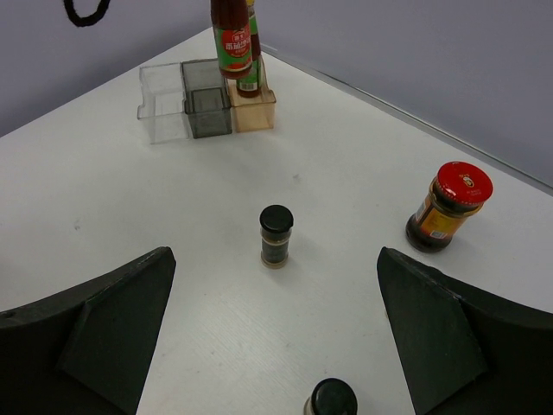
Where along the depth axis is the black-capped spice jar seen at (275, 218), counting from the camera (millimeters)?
That's 410 mm.

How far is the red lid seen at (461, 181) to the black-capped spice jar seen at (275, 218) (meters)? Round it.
Estimated: 0.23 m.

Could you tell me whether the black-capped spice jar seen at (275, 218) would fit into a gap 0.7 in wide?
no

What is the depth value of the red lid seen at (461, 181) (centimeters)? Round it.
Somewhere near 41 cm.

